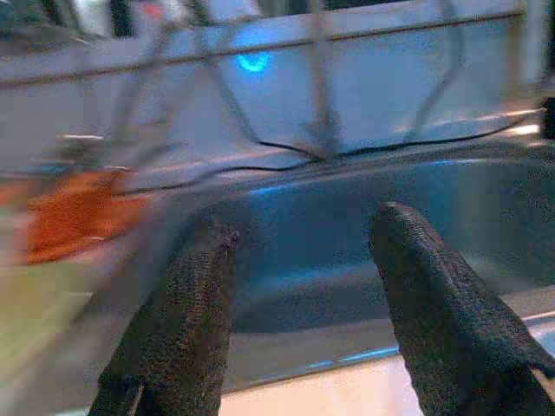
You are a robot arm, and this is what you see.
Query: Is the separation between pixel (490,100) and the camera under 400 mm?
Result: No
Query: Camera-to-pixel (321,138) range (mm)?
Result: 573 mm
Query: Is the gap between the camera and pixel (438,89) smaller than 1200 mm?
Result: Yes
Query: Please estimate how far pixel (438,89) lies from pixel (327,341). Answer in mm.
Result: 546 mm
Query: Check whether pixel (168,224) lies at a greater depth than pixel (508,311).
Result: Yes
